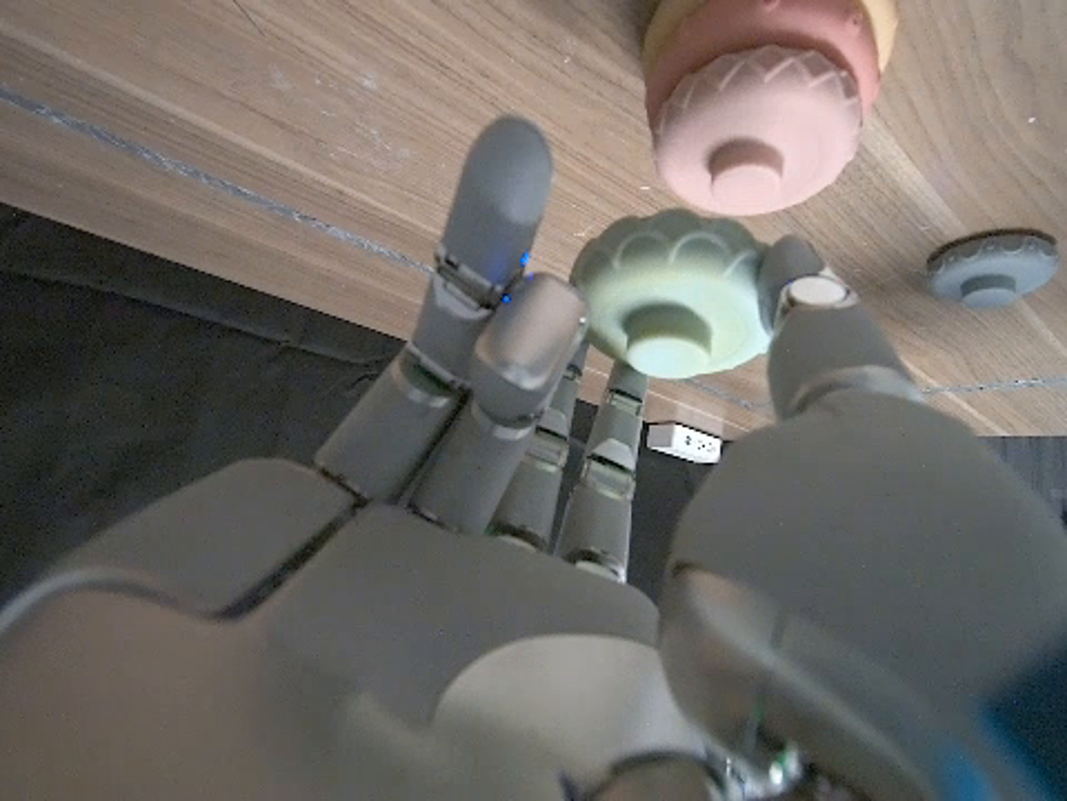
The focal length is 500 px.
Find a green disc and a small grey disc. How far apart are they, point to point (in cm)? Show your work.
Green disc: at (674, 301), depth ~ 12.7 cm
Small grey disc: at (994, 268), depth ~ 29.2 cm
Offset across the image ~ 23.3 cm
Depth offset = 29.2 - 12.7 = 16.5 cm
Straight-line distance = sqrt(offset across the image**2 + depth offset**2) = sqrt(23.3**2 + 16.5**2) = 28.6 cm
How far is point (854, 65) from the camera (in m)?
0.166
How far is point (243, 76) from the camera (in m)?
0.274
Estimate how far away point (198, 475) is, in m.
0.569
